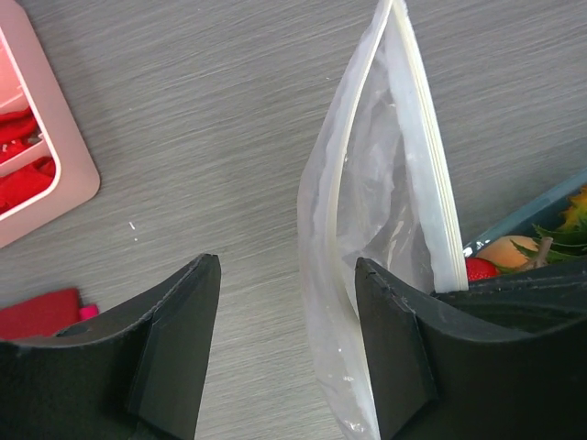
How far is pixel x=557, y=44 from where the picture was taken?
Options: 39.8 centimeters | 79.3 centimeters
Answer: 39.8 centimeters
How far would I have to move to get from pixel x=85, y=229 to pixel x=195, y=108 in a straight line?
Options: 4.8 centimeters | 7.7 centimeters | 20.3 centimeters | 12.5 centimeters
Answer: 20.3 centimeters
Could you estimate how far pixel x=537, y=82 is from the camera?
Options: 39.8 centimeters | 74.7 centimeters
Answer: 39.8 centimeters
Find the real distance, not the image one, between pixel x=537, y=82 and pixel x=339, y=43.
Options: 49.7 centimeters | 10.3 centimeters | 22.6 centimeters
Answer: 22.6 centimeters
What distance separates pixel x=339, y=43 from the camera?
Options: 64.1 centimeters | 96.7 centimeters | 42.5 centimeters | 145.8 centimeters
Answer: 42.5 centimeters
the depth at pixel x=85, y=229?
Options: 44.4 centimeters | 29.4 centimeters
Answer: 44.4 centimeters
